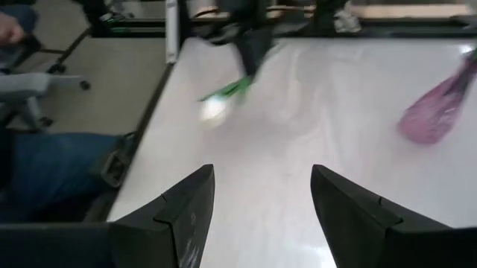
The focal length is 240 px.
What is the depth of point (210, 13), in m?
0.674
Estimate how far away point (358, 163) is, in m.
0.385
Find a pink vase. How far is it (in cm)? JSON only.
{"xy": [428, 120], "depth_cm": 37.5}
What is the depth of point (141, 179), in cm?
38.9
